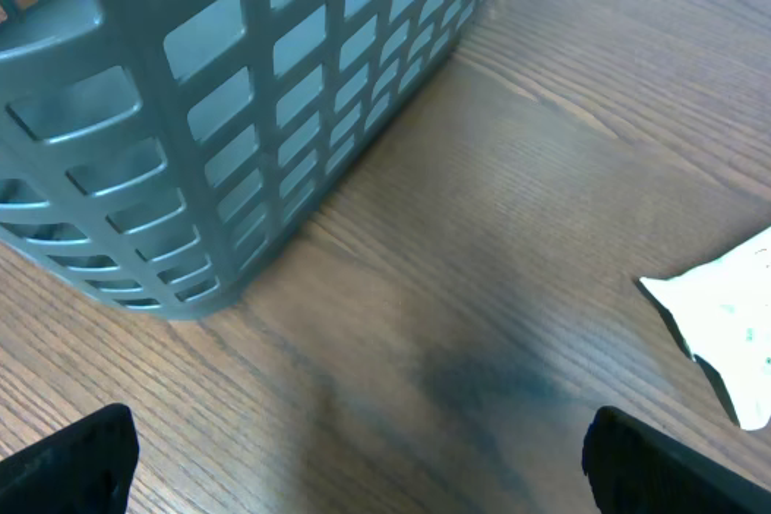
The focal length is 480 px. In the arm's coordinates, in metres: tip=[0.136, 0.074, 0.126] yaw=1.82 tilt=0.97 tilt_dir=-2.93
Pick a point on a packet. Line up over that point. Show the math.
Packet: pixel (742, 302)
Spot straight below the gripper: (339, 487)
Gap right in the picture ~ 0.210 m
Gap up in the picture ~ 0.089 m
Picture right, in the arm's axes = (cos(yaw), sin(yaw)) = (cos(1.82), sin(1.82)) = (-0.247, 0.969)
Picture up, in the arm's axes = (-sin(yaw), cos(yaw)) = (-0.969, -0.247)
Move = gap right * picture right + gap up * picture up = 0.210 * (-0.247, 0.969) + 0.089 * (-0.969, -0.247) = (-0.138, 0.182) m
New position = tip + move = (0.136, 0.074) + (-0.138, 0.182) = (-0.002, 0.256) m
Length of the move = sqrt((-0.138)**2 + 0.182**2) = 0.228 m
Lined up before the move (within 0.02 m)? 0.228 >= 0.02, so no
